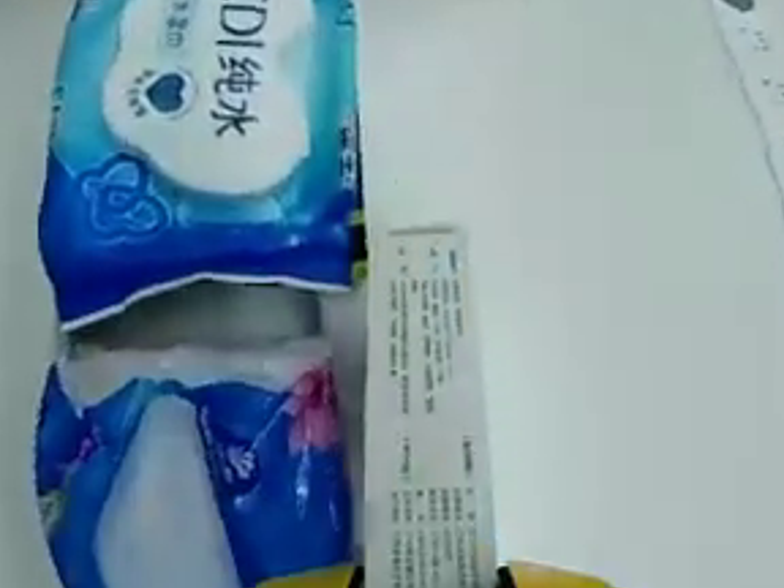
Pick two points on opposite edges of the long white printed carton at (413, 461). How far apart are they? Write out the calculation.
Actual span ≈ 2.7 cm
Endpoints: (366, 461), (488, 461)
Apparent span = 488 − 366 = 122 px
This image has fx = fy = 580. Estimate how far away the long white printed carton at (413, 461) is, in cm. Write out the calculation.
Depth = focal length × actual span ÷ apparent span = 580 × 2.7 ÷ 122 = 12.8 cm
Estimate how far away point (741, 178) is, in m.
0.26
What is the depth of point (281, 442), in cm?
15.2
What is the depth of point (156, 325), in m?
0.19
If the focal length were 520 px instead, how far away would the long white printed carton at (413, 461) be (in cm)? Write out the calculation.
Depth = focal length × actual span ÷ apparent span = 520 × 2.7 ÷ 122 = 11.5 cm
